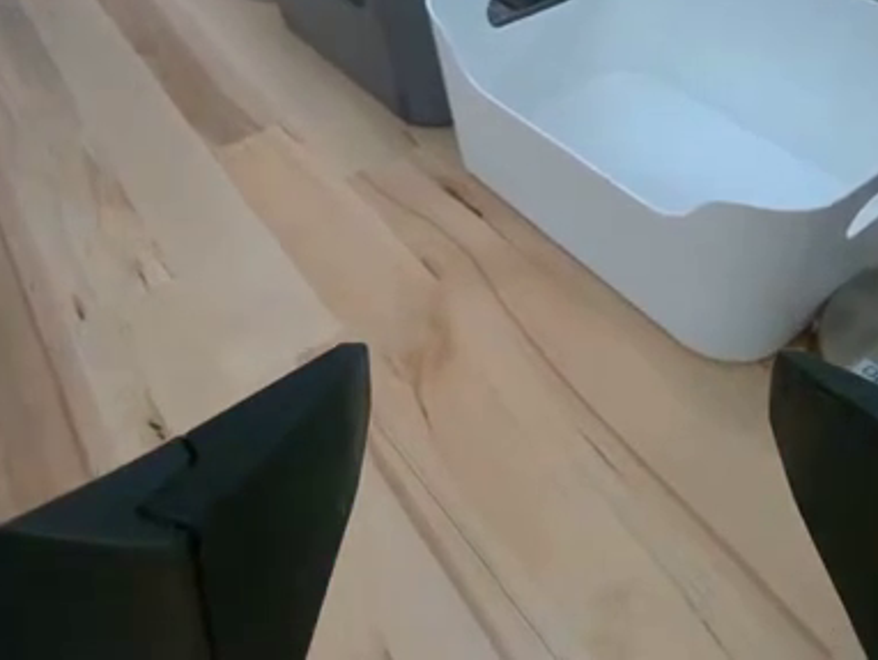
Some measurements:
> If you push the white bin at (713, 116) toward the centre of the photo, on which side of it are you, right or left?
right
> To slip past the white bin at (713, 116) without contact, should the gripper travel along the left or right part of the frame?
left
